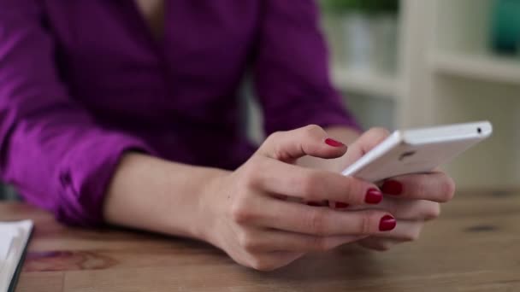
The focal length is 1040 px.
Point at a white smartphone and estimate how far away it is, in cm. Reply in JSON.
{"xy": [418, 150], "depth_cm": 72.3}
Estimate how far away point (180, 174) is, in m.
0.891
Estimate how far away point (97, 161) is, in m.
0.921
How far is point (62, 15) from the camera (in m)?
1.083
